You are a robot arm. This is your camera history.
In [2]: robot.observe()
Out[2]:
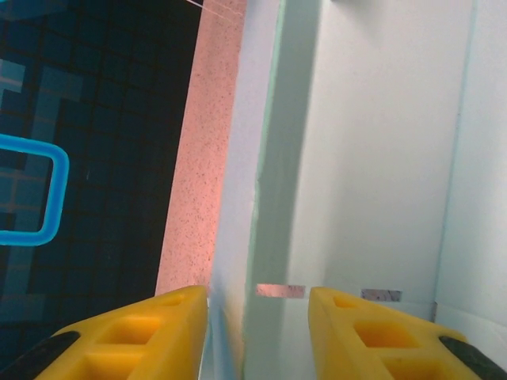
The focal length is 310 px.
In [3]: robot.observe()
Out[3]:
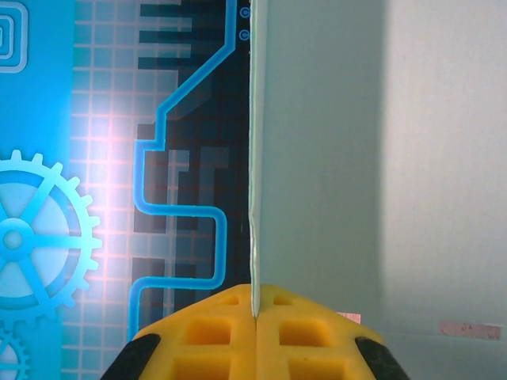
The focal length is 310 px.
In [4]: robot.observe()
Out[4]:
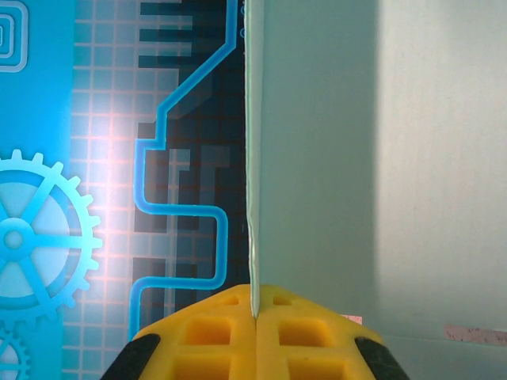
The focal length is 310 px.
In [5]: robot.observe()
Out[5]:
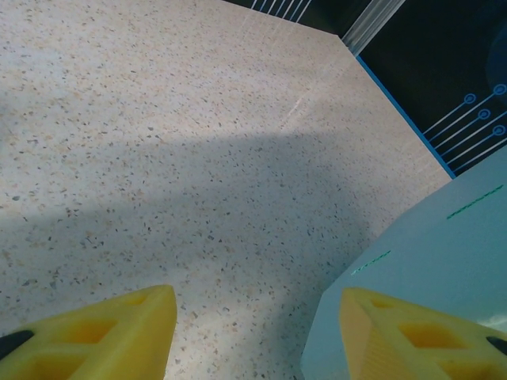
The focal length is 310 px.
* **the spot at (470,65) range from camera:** 53.7 cm.
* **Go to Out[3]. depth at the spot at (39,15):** 49.6 cm.
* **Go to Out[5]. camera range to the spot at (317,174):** 33.9 cm.
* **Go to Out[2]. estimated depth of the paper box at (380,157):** 12.2 cm.
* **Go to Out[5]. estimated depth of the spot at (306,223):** 28.7 cm.
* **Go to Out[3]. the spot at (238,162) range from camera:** 49.2 cm.
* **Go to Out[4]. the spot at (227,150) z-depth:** 48.9 cm.
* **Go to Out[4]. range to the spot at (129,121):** 49.4 cm.
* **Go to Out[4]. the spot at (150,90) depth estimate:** 49.4 cm.
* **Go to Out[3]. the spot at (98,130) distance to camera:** 49.8 cm.
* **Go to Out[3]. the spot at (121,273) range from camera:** 49.5 cm.
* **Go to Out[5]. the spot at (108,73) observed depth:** 26.8 cm.
